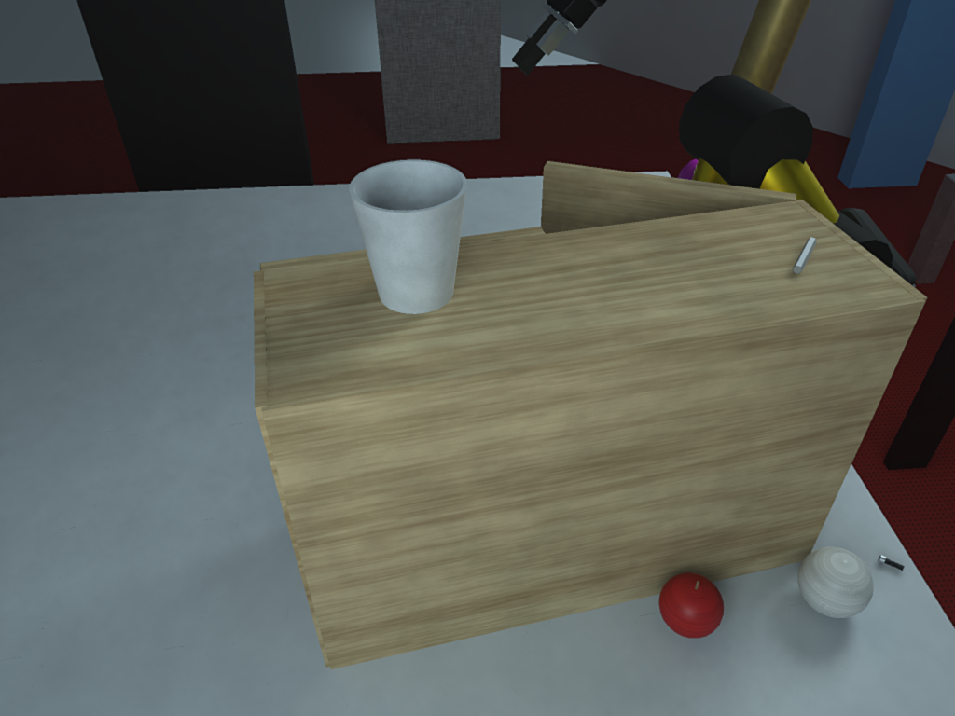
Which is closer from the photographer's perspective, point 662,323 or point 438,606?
point 662,323

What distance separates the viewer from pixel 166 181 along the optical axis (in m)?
2.55

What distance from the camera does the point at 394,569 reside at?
2.016 feet

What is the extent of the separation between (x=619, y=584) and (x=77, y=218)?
1209 mm

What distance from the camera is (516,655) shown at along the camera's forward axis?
0.69 meters

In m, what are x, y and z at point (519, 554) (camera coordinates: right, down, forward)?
(0.036, 0.172, 0.644)

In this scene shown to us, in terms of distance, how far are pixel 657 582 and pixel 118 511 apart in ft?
1.97

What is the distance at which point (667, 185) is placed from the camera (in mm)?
730

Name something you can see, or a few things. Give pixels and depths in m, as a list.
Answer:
- ball [835, 582]: 0.687 m
- cup [412, 237]: 0.506 m

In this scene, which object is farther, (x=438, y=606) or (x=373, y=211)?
(x=438, y=606)

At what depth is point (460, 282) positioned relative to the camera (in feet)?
1.94

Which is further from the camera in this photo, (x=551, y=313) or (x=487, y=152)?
(x=487, y=152)

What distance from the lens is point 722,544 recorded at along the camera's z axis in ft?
2.35

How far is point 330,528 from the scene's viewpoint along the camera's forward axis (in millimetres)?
563

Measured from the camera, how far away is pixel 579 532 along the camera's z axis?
2.118 ft

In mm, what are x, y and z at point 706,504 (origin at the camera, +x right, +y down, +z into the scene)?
(208, 133, 666)

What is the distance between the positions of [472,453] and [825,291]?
30.6 centimetres

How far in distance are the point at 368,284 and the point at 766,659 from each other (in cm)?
50.7
